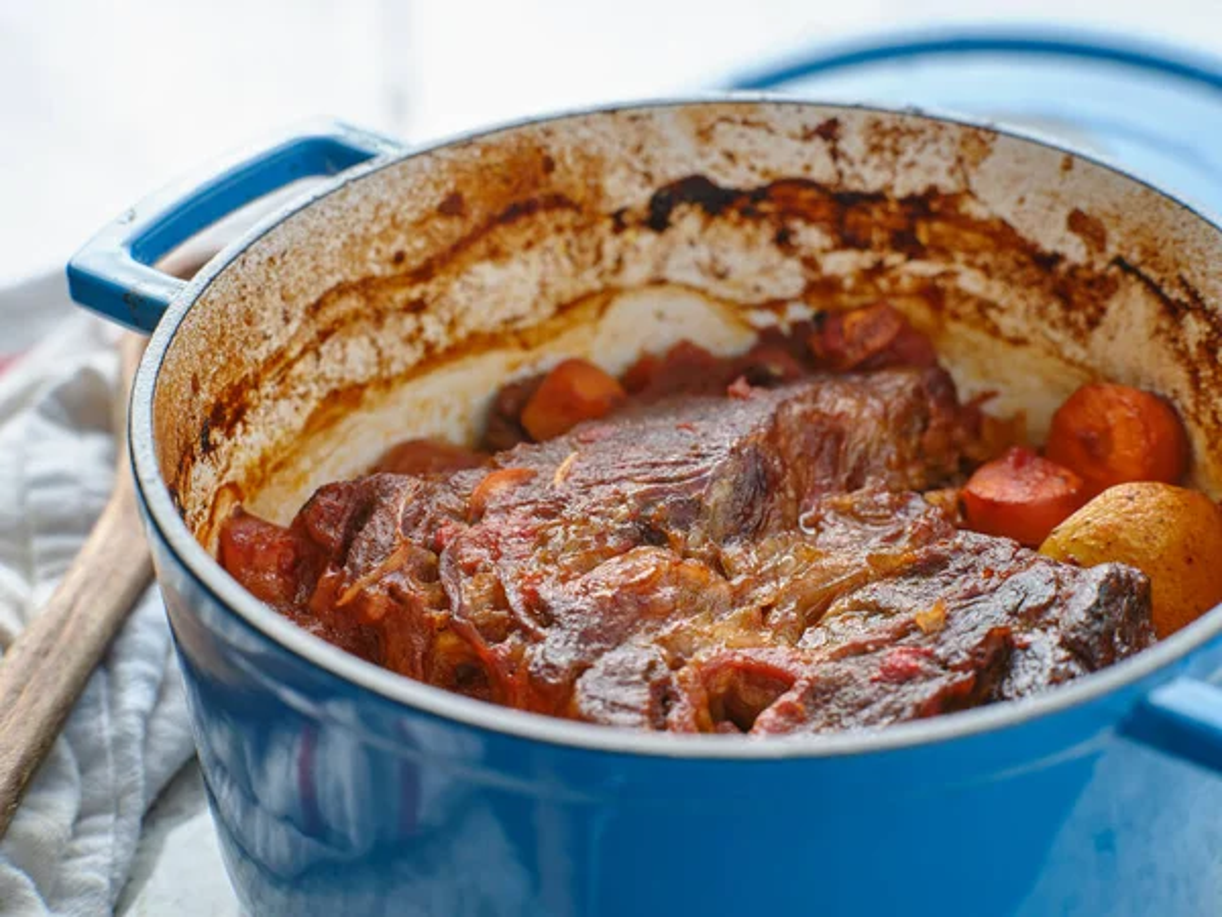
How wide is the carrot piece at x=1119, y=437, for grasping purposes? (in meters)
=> Around 0.03 meters across.
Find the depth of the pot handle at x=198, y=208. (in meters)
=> Somewhere near 0.45 meters.
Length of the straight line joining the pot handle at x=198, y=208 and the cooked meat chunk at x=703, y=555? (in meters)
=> Close to 0.13 meters.
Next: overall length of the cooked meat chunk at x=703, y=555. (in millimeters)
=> around 181 millimeters
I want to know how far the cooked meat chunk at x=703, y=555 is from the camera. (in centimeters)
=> I'd estimate 43 centimeters.
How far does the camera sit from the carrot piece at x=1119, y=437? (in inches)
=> I'd estimate 18 inches.
